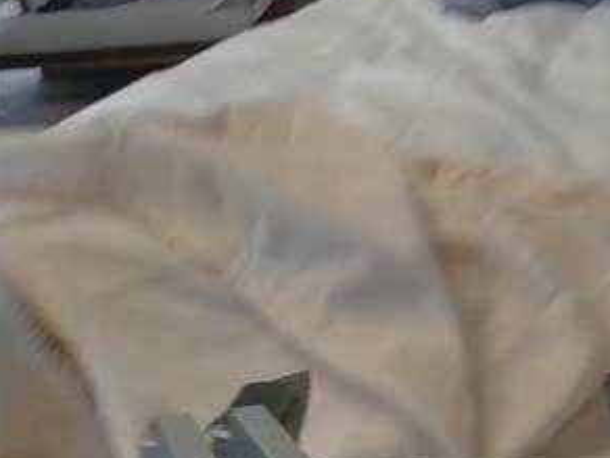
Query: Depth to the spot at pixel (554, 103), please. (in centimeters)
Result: Around 65.9 cm.
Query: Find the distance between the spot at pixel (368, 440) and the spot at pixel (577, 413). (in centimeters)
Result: They're about 7.7 cm apart.
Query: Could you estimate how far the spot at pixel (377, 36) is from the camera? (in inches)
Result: Close to 39.6 in.
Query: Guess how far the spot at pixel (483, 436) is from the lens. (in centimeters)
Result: Estimated at 27.6 cm.
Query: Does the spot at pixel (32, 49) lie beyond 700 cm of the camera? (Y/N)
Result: N
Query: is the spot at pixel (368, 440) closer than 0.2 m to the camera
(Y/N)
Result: N
